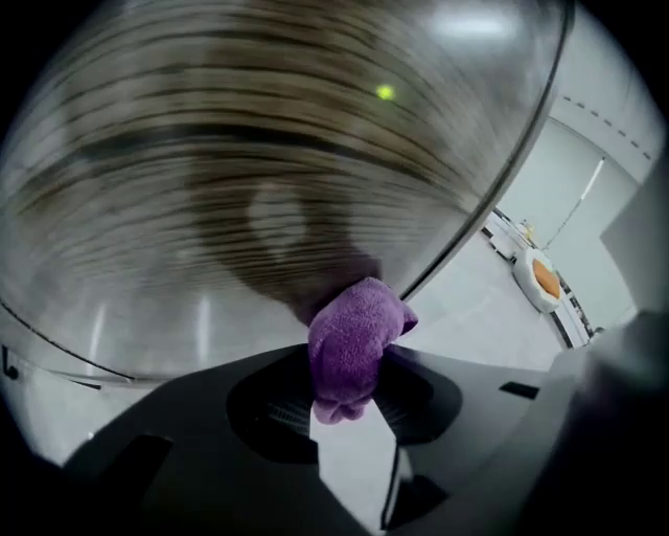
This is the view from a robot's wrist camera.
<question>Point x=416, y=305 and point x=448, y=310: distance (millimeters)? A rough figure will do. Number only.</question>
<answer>211</answer>
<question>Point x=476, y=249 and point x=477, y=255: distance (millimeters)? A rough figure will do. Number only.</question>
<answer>176</answer>
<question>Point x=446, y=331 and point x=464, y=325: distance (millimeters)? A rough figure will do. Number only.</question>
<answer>164</answer>
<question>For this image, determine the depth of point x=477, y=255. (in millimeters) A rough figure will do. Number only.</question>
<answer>1297</answer>
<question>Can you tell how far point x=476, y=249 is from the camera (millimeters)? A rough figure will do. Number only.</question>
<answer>1410</answer>
